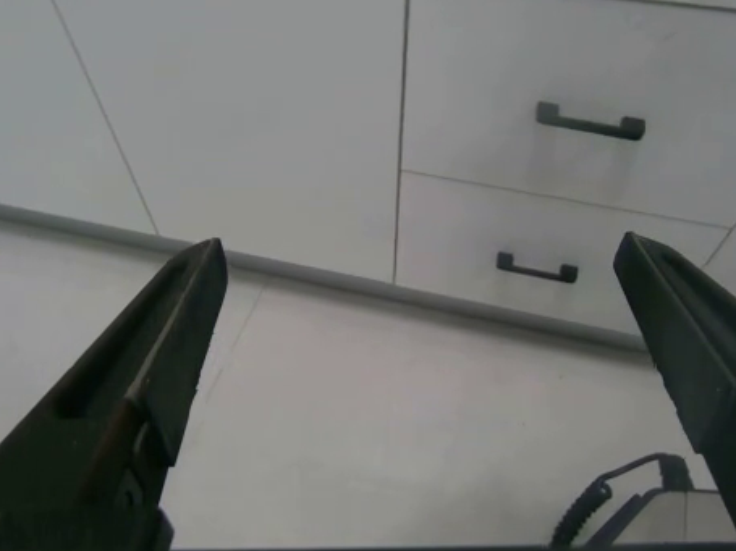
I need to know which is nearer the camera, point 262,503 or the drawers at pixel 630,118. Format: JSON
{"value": "drawers at pixel 630,118"}
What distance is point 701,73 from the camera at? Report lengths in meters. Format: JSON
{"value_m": 0.448}
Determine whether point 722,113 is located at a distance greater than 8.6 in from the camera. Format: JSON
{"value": true}
